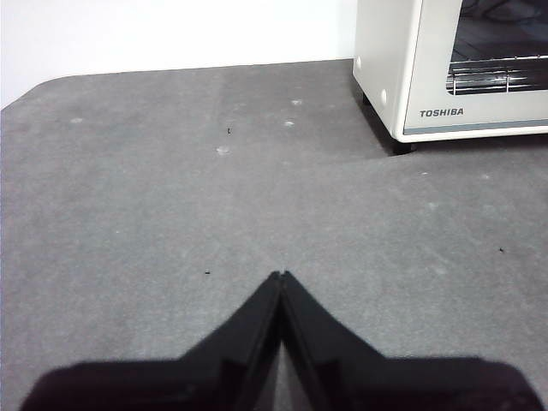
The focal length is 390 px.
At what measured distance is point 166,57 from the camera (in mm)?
690

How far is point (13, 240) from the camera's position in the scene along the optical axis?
32.2cm

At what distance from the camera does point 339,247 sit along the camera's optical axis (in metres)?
0.298

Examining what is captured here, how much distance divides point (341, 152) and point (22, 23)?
592 mm

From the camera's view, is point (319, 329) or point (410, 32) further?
point (410, 32)

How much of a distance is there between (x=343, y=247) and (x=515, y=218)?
0.144m

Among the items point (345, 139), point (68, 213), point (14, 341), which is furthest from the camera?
point (345, 139)

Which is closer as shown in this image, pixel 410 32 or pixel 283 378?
pixel 283 378

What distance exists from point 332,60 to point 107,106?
0.387 m

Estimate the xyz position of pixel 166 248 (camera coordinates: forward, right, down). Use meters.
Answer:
(0.305, -0.089, 0.033)

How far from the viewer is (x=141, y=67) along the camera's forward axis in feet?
2.285

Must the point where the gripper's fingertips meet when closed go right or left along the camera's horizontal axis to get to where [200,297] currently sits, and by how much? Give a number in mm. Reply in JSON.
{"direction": "left", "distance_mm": 55}

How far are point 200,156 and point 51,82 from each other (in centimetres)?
41.0

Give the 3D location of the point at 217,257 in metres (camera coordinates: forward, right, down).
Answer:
(0.295, -0.048, 0.039)

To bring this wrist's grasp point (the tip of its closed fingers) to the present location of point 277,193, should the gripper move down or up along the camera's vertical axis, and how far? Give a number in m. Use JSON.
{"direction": "up", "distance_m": 0.042}

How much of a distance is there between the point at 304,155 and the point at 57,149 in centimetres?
28.7

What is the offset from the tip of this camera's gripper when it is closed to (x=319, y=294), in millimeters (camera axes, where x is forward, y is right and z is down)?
(138, 25, 30)

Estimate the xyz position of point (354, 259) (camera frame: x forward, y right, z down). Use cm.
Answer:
(28.7, 5.4, 4.0)

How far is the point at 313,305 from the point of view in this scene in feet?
0.338

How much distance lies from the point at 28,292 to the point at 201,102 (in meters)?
0.361

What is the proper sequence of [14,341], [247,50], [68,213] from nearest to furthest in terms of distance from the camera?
[14,341]
[68,213]
[247,50]

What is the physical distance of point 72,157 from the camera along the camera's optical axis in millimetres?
436

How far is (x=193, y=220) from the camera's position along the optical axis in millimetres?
333

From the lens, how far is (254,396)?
0.081 meters

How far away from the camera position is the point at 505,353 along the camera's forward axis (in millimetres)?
221

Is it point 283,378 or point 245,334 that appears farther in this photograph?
point 283,378

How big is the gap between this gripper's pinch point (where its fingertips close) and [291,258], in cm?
16.8
